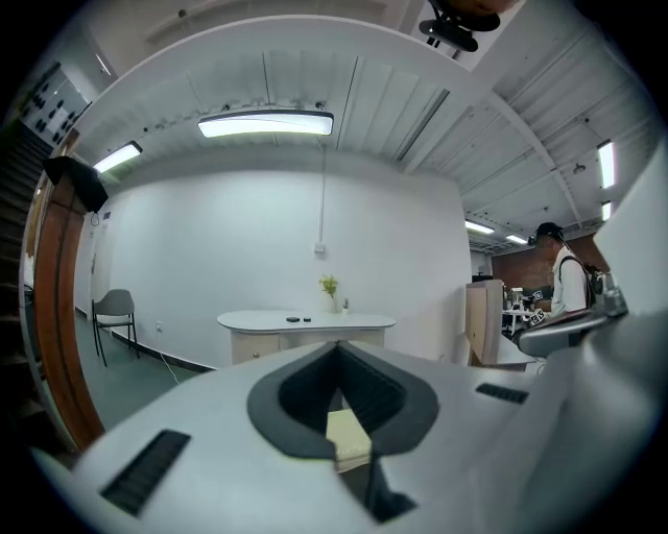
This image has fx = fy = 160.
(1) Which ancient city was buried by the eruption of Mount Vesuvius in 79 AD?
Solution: Pompeii was buried by the eruption of Mount Vesuvius in 79 AD.
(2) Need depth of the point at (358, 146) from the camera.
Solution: 1.64 m.
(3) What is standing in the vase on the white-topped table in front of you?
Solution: A green plant
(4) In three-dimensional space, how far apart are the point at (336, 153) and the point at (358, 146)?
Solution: 0.29 m.
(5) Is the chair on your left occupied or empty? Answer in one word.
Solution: Empty
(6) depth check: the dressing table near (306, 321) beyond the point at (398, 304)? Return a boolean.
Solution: False
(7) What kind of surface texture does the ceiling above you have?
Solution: Ridged, with long parallel lines
